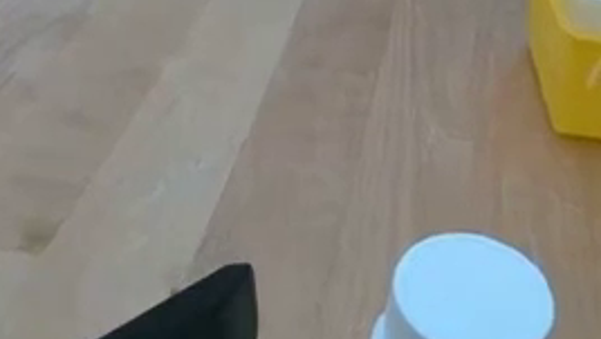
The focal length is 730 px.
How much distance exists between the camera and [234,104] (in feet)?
1.021

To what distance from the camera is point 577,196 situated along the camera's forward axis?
0.917 feet

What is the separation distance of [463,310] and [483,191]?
5.40 inches

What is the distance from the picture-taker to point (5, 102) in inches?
11.96

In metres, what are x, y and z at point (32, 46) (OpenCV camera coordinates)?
(-0.114, -0.054, 0.335)

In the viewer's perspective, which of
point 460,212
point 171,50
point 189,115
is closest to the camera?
point 460,212

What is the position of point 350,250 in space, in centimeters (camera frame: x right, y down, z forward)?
(1.8, 2.8, 25.4)

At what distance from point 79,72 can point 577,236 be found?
0.706 feet

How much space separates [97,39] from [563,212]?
0.217m

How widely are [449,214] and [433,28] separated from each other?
0.136 metres

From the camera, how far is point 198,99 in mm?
312

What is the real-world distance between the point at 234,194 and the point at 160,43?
0.344 ft

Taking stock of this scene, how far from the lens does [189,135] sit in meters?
0.295

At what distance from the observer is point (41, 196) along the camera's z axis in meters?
0.266

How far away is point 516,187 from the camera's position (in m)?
0.282

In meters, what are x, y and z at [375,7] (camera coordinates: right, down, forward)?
(0.041, -0.085, 0.381)

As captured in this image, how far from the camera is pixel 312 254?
0.252m

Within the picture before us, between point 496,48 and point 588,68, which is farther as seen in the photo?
point 496,48

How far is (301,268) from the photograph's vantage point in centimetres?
24.7

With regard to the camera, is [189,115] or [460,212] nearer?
[460,212]

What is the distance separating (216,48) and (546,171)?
15.9 centimetres

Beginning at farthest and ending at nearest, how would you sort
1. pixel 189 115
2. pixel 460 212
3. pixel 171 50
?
1. pixel 171 50
2. pixel 189 115
3. pixel 460 212
